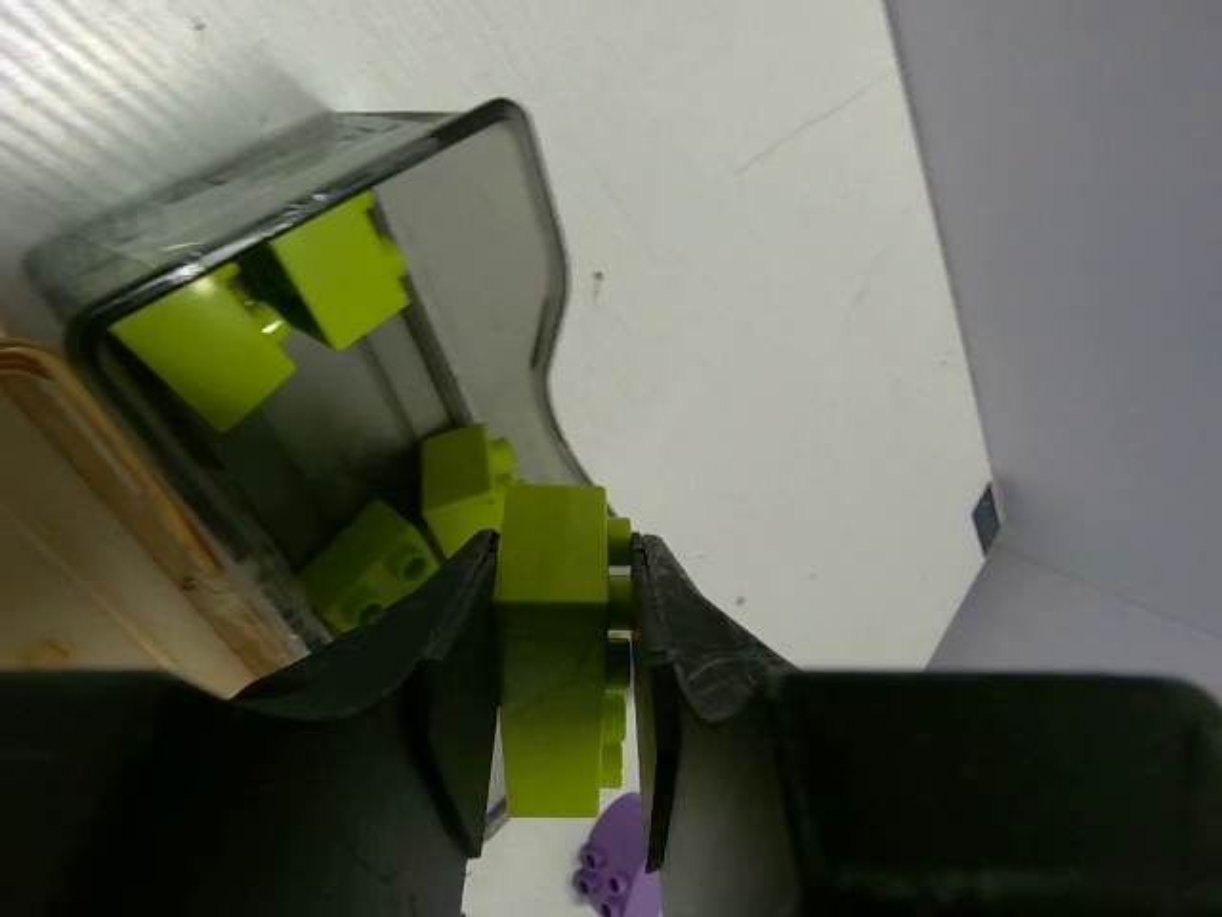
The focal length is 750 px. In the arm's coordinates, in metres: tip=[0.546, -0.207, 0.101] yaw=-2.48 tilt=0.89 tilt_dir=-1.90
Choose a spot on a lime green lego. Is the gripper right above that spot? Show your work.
Lime green lego: at (346, 268)
Spot straight below the gripper: (360, 435)
Gap right in the picture ≈ -0.016 m
Gap up in the picture ≈ 0.051 m
Picture right, in the arm's axes = (cos(yaw), sin(yaw)) = (cos(-2.48), sin(-2.48)) = (-0.789, -0.614)
Picture up, in the arm's axes = (-sin(yaw), cos(yaw)) = (0.614, -0.789)
Move = gap right × picture right + gap up × picture up = -0.016 × (-0.789, -0.614) + 0.051 × (0.614, -0.789) = (0.044, -0.030) m
Target = tip + move = (0.546, -0.207) + (0.044, -0.030) = (0.590, -0.237) m
Length of the move = √(0.044² + (-0.030)²) = 0.053 m
Lined up (within 0.02 m)? 0.053 ≥ 0.02, so no
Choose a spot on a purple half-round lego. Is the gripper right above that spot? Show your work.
Purple half-round lego: at (613, 879)
Spot straight below the gripper: (360, 435)
Gap right in the picture ≈ 0.083 m
Gap up in the picture ≈ -0.248 m
Picture right, in the arm's axes = (cos(yaw), sin(yaw)) = (cos(-2.48), sin(-2.48)) = (-0.789, -0.614)
Picture up, in the arm's axes = (-sin(yaw), cos(yaw)) = (0.614, -0.789)
Move = gap right × picture right + gap up × picture up = 0.083 × (-0.789, -0.614) + (-0.248) × (0.614, -0.789) = (-0.218, 0.145) m
Target = tip + move = (0.546, -0.207) + (-0.218, 0.145) = (0.328, -0.062) m
Length of the move = √((-0.218)² + 0.145²) = 0.262 m
Lined up (within 0.02 m)? 0.262 ≥ 0.02, so no
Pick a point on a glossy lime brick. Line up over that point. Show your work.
Glossy lime brick: at (205, 335)
Spot straight below the gripper: (360, 435)
Gap right in the picture ≈ -0.044 m
Gap up in the picture ≈ 0.043 m
Picture right, in the arm's axes = (cos(yaw), sin(yaw)) = (cos(-2.48), sin(-2.48)) = (-0.789, -0.614)
Picture up, in the arm's axes = (-sin(yaw), cos(yaw)) = (0.614, -0.789)
Move = gap right × picture right + gap up × picture up = -0.044 × (-0.789, -0.614) + 0.043 × (0.614, -0.789) = (0.061, -0.007) m
Target = tip + move = (0.546, -0.207) + (0.061, -0.007) = (0.607, -0.214) m
Length of the move = √(0.061² + (-0.007)²) = 0.061 m
Lined up before the move (within 0.02 m)? 0.061 ≥ 0.02, so no
